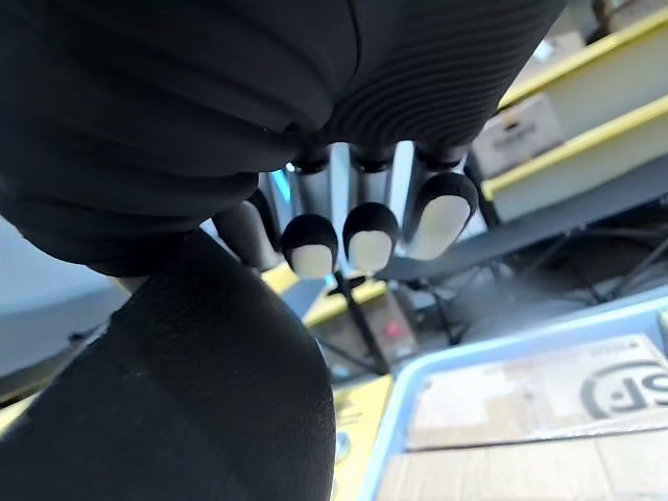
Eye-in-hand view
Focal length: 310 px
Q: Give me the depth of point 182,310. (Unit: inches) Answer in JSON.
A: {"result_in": 2.9}
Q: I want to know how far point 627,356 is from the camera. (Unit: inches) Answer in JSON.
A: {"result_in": 13.0}
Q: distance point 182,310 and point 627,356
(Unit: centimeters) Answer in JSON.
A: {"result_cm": 44.0}
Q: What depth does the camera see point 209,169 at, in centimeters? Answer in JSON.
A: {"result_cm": 6.0}
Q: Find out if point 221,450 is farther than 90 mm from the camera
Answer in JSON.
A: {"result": false}
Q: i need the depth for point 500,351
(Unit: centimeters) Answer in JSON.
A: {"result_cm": 47.5}
